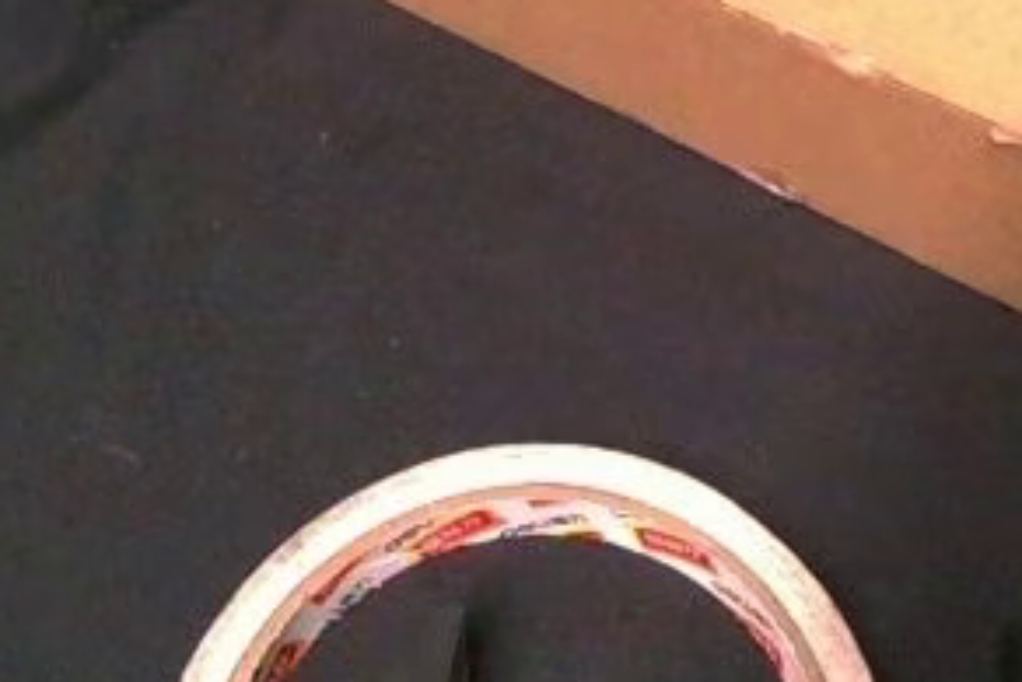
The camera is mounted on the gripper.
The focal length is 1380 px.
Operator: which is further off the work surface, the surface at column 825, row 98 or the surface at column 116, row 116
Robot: surface at column 825, row 98
